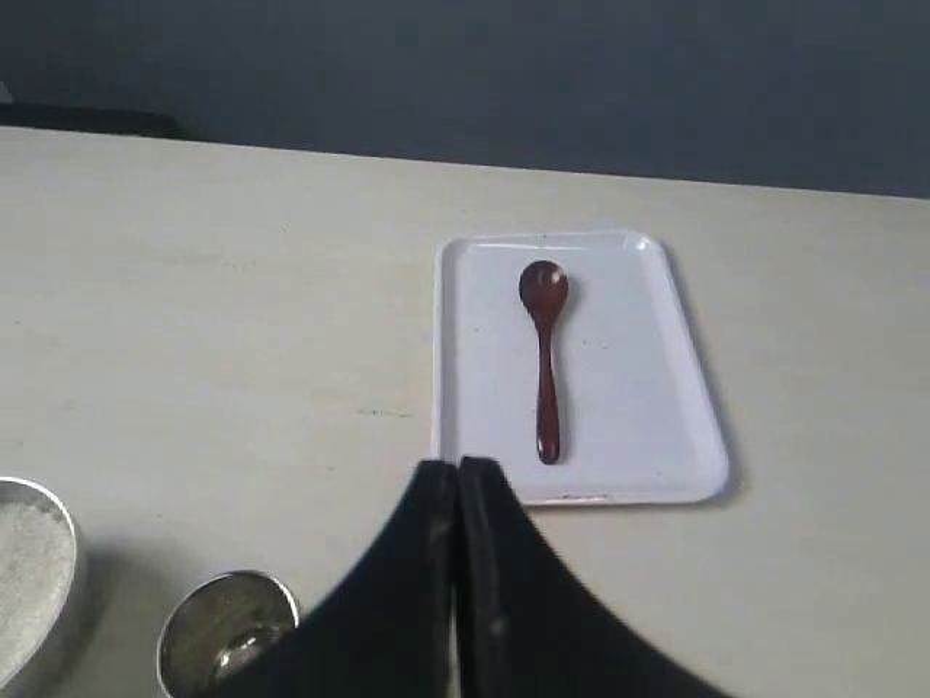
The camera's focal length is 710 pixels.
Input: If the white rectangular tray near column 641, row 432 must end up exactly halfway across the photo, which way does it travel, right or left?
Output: left
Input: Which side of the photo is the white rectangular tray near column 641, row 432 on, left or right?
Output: right
